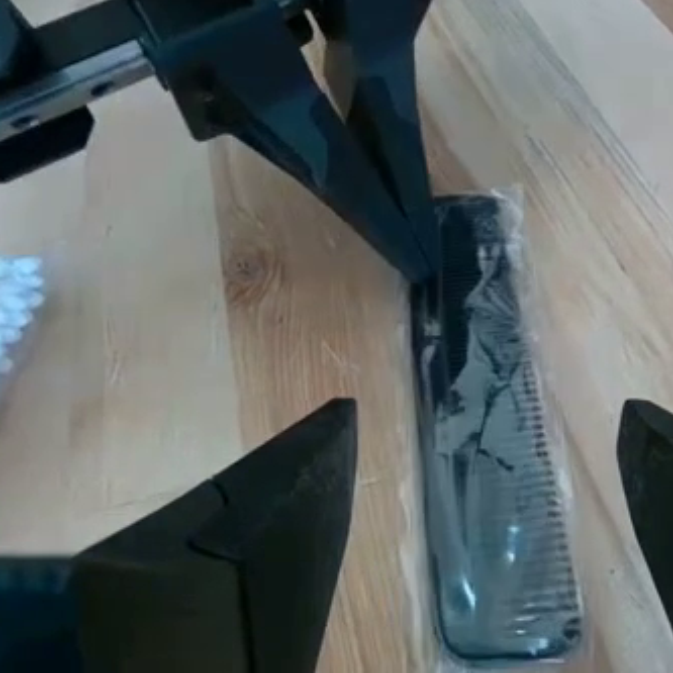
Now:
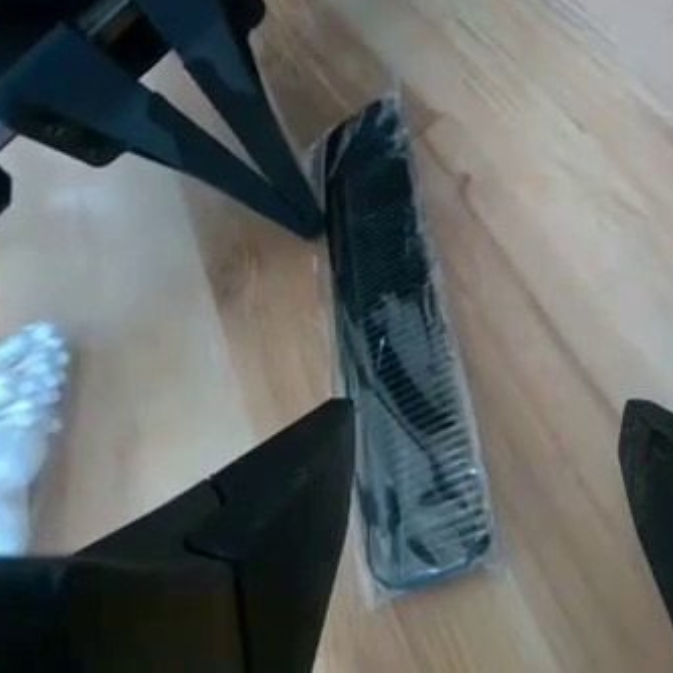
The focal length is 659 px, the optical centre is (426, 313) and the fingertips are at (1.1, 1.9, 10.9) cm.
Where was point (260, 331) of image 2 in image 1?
[271, 341]
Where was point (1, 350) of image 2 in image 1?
out of view
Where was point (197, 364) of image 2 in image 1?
[192, 351]
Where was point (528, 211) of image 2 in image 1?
[564, 321]
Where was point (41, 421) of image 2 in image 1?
out of view
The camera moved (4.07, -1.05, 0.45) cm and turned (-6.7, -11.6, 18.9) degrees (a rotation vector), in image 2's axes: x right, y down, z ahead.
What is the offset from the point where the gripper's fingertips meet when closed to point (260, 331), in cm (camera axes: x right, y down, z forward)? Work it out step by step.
In image 1: (271, 341)
Lens distortion: small
Without the rotation = (271, 341) rotated by (6.7, 11.6, -18.9) degrees = (409, 291)
Disparity in x = 409 - 260 = 149 px
Pixels from centre = 409 - 426 = -17 px
Depth = (focal length · move right - pixels from centre · move ahead) / disparity = (659 · 4.07 - (-17) · 0.45) / 149 = (2682.13 - (-7.65)) / 149 = 2689.78 / 149 = 18.1 cm
Right of the camera = (x - centre x) · depth / focal length = (260 - 426) · 18.1 / 659 = -4.6 cm
Down from the camera = (y - centre y) · depth / focal length = (331 - 313) · 18.1 / 659 = 0.5 cm
Offset = (right, down, depth) - fingertips = (-4.6, 0.5, 18.1) - (1.1, 1.9, 10.9) = (-5.7, -1.4, 7.2) cm
Between the fingers? no
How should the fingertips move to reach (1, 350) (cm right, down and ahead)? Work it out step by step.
In image 1: out of view, so can't triangulate
Estimated depth ≈ 20.1 cm
Right of the camera = (x - centre x) · depth / focal length = (1 - 426) · 20.1 / 659 = -13.0 cm
Down from the camera = (y - centre y) · depth / focal length = (350 - 313) · 20.1 / 659 = 1.1 cm
Offset = (right, down, depth) - fingertips = (-13.0, 1.1, 20.1) - (1.1, 1.9, 10.9) = (-14.1, -0.8, 9.2) cm
Between the fingers? no
